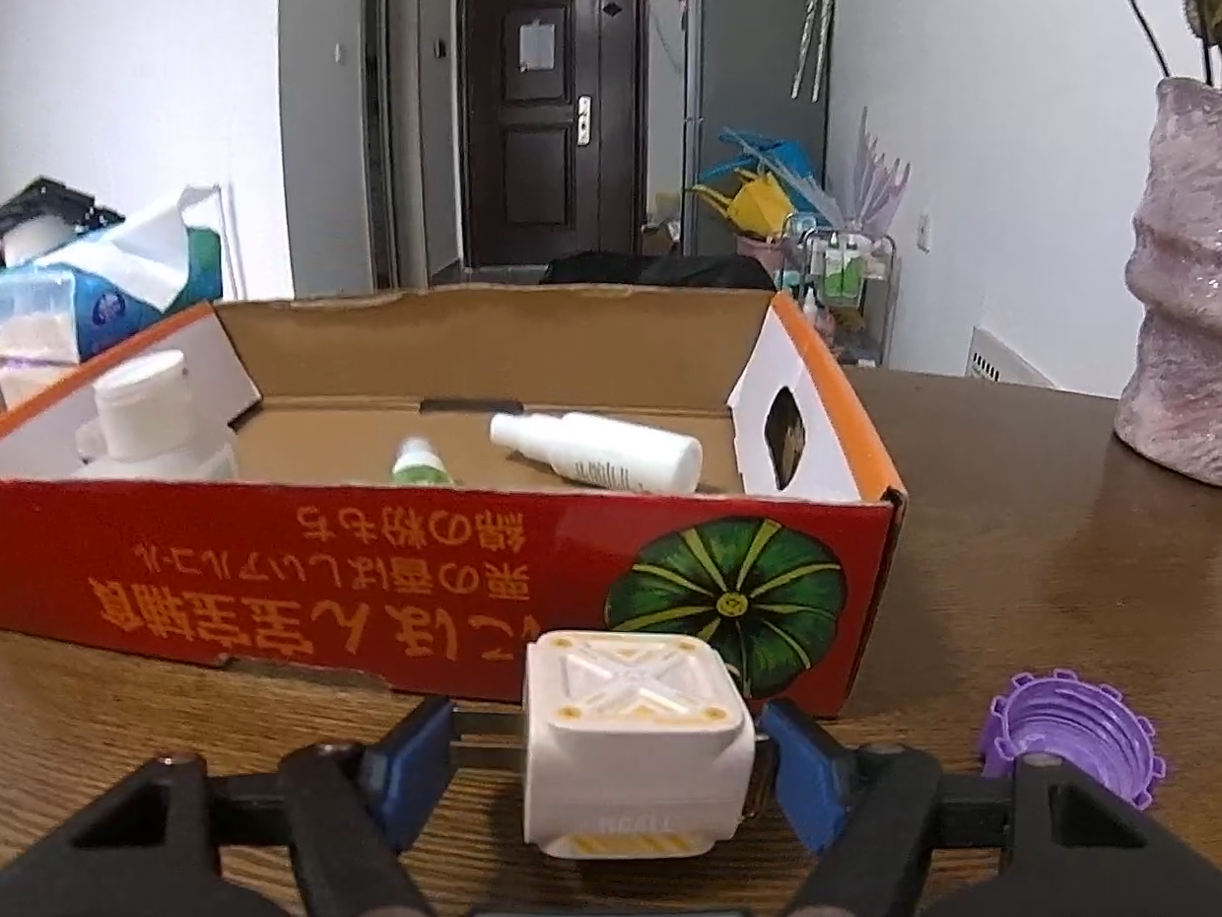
(1) If the white jar and the spray bottle located at (599, 449) are sorted by x with reverse=False, which ends up last, the white jar or the spray bottle located at (599, 449)?
Solution: The spray bottle.
(2) Which arrow key, right or left, moves a cursor on this image from the white cube located at (639, 749) toward the white jar?
Solution: Left.
(3) Is pulling the white cube located at (639, 749) to the right in the photo a way to move it away from the small green bottle located at (422, 463)?
Solution: Yes.
(4) If you guide a person sharing the camera's view toward the small green bottle located at (422, 463) by clock directions, with 12 straight ahead, is it closer to 9 o'clock or 3 o'clock?
Solution: 9 o'clock.
(5) Treating the image as a 2D array with row 0 at the bottom, is the white jar in a higher-numbered row than the white cube located at (639, 749)?
Solution: Yes.
(6) Would turning the camera left reduce the error in centring the red cardboard box located at (412, 577)?
Solution: Yes.
